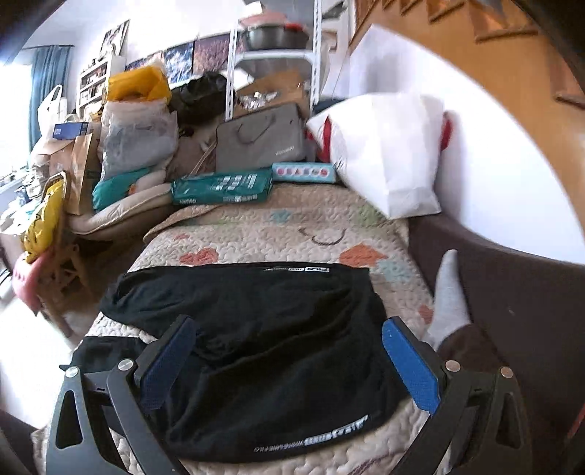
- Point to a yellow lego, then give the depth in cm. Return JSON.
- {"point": null, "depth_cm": null}
- Find the distance between point x=386, y=413 and the camera. (Unit: cm) Return JSON.
- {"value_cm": 19.5}
- Estimate how far from the lens point x=447, y=122 is. (Unit: cm) Return JSON.
- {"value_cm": 46.0}
- distance camera the quilt @ x=263, y=234
(Unit: cm) Return JSON.
- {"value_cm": 57.0}
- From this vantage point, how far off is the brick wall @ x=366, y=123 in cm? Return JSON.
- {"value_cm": null}
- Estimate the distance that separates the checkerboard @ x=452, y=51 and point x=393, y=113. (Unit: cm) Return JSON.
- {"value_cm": null}
